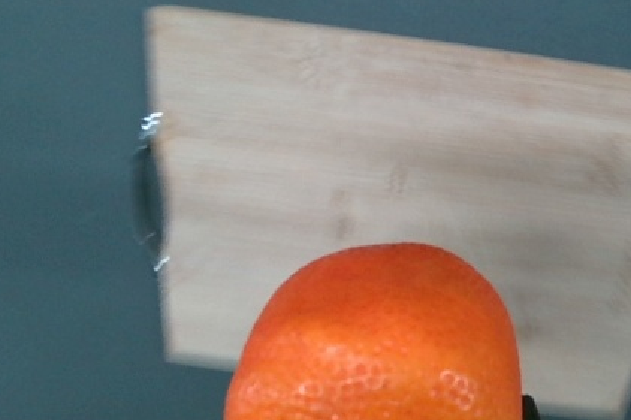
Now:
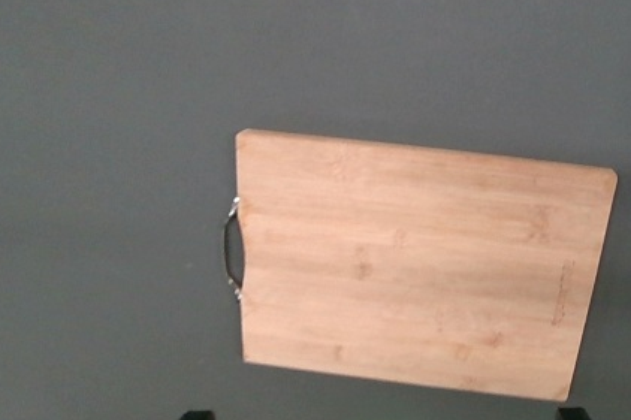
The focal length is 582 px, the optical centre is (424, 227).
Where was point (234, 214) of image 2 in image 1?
[149, 138]
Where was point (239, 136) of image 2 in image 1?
[157, 13]
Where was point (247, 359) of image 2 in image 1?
[173, 353]
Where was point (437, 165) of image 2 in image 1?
[459, 66]
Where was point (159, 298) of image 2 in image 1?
[49, 260]
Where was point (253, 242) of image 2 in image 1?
[182, 180]
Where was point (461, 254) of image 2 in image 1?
[487, 205]
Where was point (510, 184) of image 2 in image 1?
[568, 100]
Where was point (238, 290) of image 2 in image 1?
[156, 254]
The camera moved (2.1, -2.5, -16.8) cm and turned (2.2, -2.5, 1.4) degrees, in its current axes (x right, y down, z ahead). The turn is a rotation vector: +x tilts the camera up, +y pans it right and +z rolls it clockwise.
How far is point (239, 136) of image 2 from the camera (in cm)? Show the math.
Same point in image 1: (157, 13)
Lens distortion: small
Corrected for the turn = (157, 13) rotated by (-2.2, 2.5, -1.4) degrees = (186, 48)
Disparity in y = 48 - 136 = -88 px
Pixels from centre = 48 - 227 = -179 px
Depth = (focal length * move down - pixels from centre * move ahead) / disparity = (582 * (-2.5) - (-179) * (-16.8)) / (-88) = (-1455 - 3007.2) / (-88) = -4462.2 / (-88) = 50.7 cm
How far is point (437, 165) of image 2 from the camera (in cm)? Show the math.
Same point in image 1: (459, 66)
Lens distortion: small
Corrected for the turn = (459, 66) rotated by (-2.2, 2.5, -1.4) degrees = (480, 88)
Disparity in y = 88 - 165 = -77 px
Pixels from centre = 88 - 227 = -139 px
Depth = (focal length * move down - pixels from centre * move ahead) / disparity = (582 * (-2.5) - (-139) * (-16.8)) / (-77) = (-1455 - 2335.2) / (-77) = -3790.2 / (-77) = 49.2 cm
